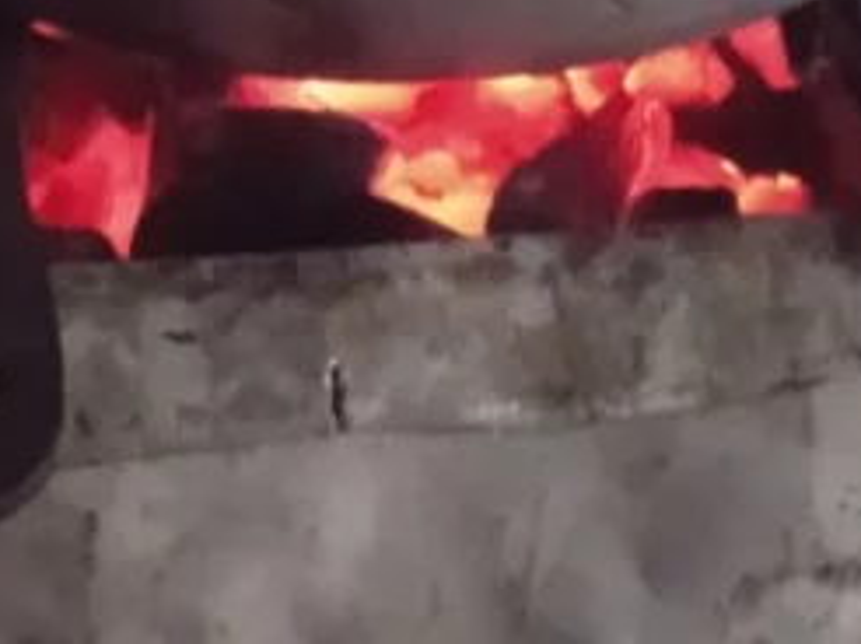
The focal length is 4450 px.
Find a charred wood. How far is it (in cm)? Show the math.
Pixel: (278, 190)
Opposite edges: (152, 204), (442, 229)
Apparent size = √((442 - 152)² + (229 - 204)²) = 291 px
Actual size ≈ 5.6 cm
Depth = focal length × actual size / apparent size = 4450 × 5.6 / 291 = 85.6 cm
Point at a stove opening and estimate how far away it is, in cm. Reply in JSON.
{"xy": [204, 138], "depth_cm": 85.6}
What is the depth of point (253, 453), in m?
0.802
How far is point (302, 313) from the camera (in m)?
0.800
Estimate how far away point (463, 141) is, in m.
0.890
